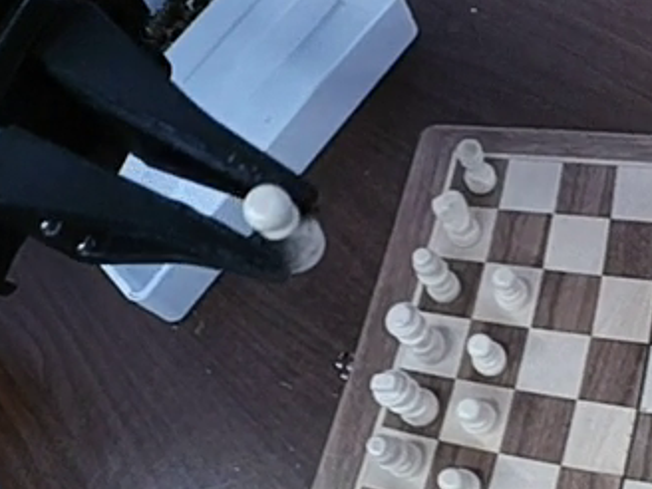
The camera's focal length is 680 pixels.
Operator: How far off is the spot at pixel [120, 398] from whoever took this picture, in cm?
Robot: Looks like 42.3 cm.
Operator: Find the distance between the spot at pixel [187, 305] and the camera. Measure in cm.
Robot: Roughly 42.5 cm.
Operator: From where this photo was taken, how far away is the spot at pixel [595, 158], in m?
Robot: I'd say 0.332 m.
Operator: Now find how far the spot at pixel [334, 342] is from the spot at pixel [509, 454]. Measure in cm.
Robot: Around 12.6 cm, point to point.
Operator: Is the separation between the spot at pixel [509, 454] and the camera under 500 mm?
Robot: Yep.
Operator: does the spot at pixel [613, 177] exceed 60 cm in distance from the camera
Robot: Nope.
